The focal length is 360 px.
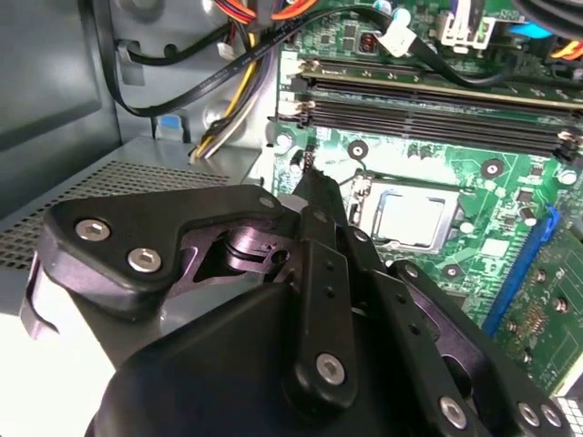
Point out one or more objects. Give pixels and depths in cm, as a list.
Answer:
- cpu [414,218]: 21.8 cm

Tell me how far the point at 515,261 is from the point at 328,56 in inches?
6.72

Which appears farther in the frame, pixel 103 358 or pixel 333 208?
pixel 333 208

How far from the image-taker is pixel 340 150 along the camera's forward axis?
8.32 inches

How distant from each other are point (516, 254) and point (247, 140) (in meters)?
0.18

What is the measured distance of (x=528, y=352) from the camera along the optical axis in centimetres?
20.2

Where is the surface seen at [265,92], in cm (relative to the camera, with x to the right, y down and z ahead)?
(-1.5, -7.3, 21.1)

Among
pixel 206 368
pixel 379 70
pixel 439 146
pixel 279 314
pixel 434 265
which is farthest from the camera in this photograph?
pixel 434 265

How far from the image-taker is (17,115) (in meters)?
0.17

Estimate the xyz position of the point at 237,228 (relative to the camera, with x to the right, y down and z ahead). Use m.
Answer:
(-0.016, 0.003, 0.107)

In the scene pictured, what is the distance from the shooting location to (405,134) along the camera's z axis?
0.20m

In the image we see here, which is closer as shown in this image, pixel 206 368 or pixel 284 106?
pixel 206 368

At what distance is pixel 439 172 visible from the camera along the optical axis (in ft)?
0.68

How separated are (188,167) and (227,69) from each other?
0.188ft

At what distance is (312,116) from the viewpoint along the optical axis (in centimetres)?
19.7

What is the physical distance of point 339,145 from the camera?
8.26 inches

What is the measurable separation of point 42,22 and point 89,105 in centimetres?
4.9

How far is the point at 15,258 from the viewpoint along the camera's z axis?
13.0cm
